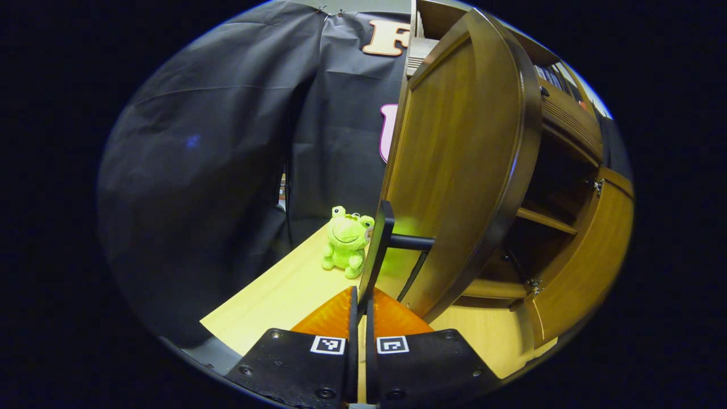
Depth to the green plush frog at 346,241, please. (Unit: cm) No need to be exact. 48 centimetres.
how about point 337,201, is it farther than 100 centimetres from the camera No.
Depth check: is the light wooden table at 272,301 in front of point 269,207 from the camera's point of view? Yes.
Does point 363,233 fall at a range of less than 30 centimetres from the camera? No.
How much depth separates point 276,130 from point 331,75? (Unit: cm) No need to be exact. 7 centimetres.
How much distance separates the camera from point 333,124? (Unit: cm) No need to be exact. 63 centimetres.
